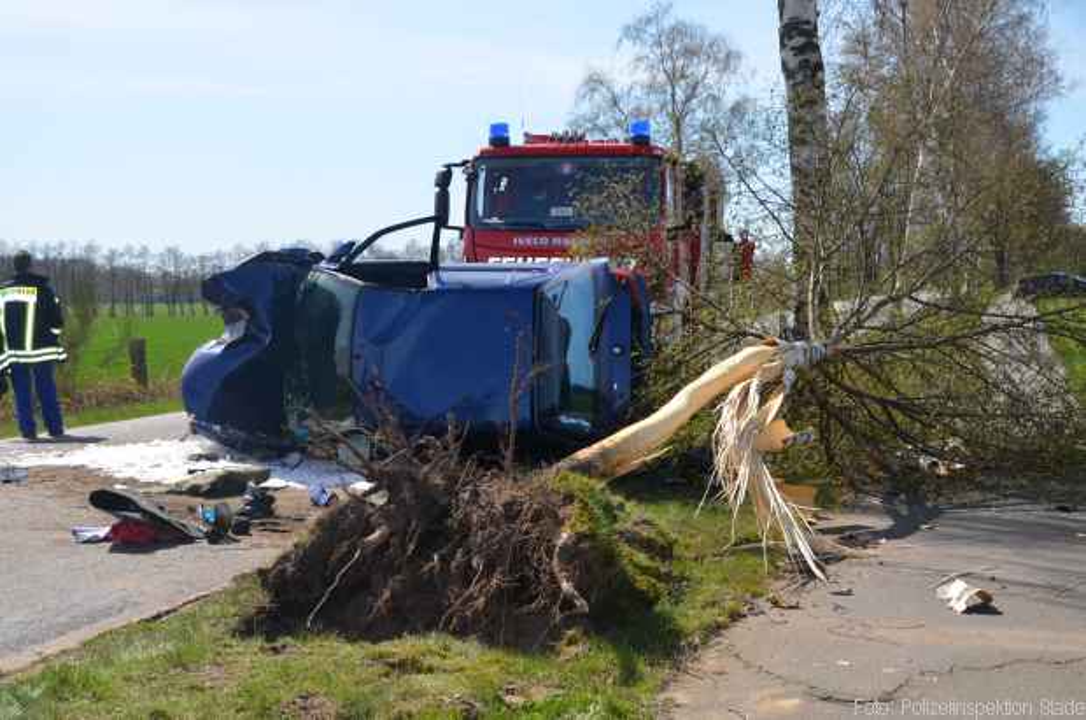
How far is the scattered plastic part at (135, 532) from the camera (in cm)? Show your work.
Endpoints: (108, 531), (162, 533)
True size ~ 32.6 cm
Size in the image = sqrt((162 - 108)**2 + (533 - 531)**2) = 54 px
Focal length ~ 1120 px
Depth = focal length * true size / size in the image = 1120 * 32.6 / 54 = 676.1 cm
